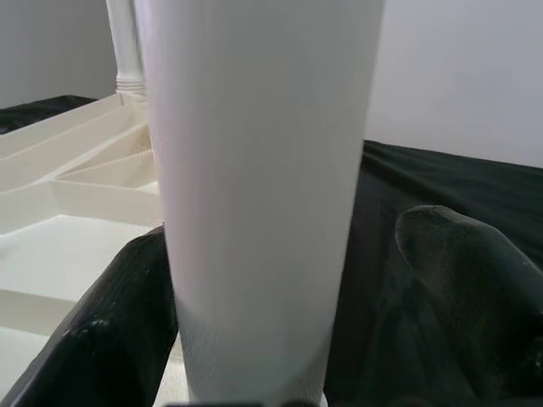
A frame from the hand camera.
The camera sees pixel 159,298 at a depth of 6.9 cm.
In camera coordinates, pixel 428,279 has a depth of 8.2 cm.
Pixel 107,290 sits 6.4 cm from the camera.
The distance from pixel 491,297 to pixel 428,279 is 1.9 cm.
